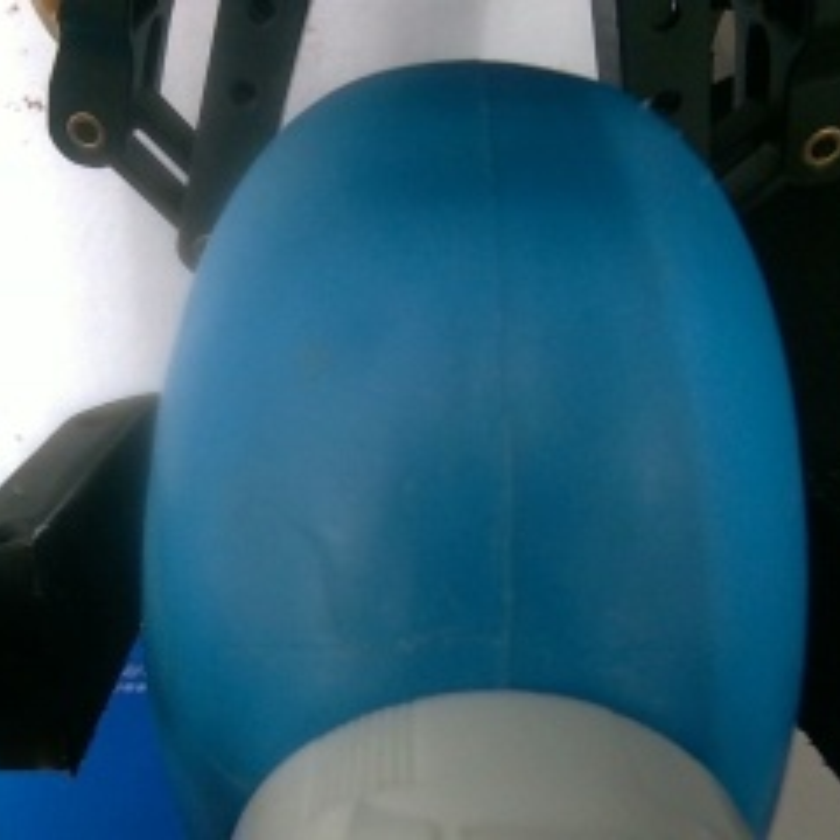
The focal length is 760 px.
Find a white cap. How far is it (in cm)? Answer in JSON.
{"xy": [484, 764], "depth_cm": 5.3}
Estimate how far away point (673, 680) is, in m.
0.061
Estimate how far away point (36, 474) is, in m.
0.085
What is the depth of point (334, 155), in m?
0.073
